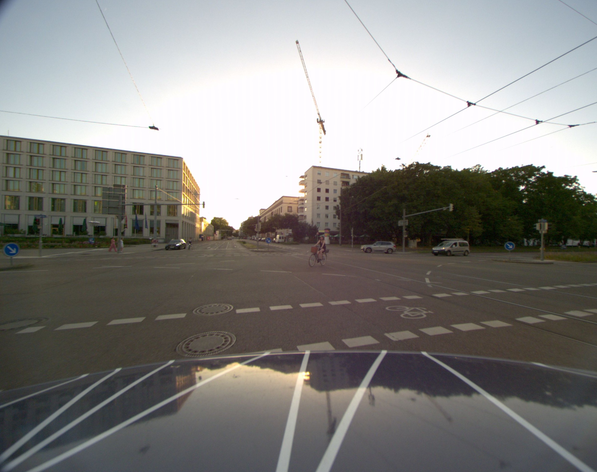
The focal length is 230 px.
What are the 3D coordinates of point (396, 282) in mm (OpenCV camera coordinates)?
(3888, 1859, 8797)

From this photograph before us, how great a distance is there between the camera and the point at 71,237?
4857cm

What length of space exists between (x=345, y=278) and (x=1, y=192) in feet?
260

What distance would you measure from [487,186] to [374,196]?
2539 cm

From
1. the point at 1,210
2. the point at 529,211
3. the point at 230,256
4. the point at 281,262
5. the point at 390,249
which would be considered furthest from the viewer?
the point at 1,210

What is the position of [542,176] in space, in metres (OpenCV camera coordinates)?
(51.87, -12.67, 45.87)

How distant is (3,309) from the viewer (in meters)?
5.60

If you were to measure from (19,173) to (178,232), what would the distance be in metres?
34.0

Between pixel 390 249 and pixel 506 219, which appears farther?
pixel 506 219

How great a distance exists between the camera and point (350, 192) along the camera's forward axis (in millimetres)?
44608

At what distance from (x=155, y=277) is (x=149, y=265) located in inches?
191

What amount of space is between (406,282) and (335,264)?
232 inches

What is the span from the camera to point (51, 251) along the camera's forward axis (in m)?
24.3

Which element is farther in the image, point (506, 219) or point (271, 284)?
point (506, 219)

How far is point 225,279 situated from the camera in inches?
356

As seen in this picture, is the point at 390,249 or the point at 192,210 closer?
the point at 390,249

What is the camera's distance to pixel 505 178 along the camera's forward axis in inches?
1837

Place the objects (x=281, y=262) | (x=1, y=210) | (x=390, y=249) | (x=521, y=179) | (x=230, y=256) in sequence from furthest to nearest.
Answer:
(x=1, y=210), (x=521, y=179), (x=390, y=249), (x=230, y=256), (x=281, y=262)

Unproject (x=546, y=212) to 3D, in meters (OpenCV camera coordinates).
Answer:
(49.65, -4.57, 43.19)

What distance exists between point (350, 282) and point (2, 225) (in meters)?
78.2

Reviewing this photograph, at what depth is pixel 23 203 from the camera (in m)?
53.0

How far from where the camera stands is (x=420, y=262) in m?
16.4

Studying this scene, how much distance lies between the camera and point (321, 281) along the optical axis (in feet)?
28.9
